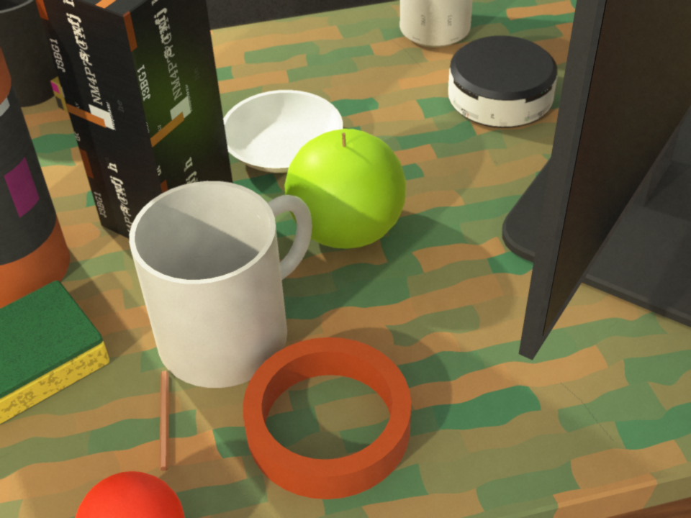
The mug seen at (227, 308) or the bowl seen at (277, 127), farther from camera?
The bowl
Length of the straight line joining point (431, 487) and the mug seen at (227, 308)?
15.4 cm
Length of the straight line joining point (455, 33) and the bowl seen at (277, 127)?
18.5 cm
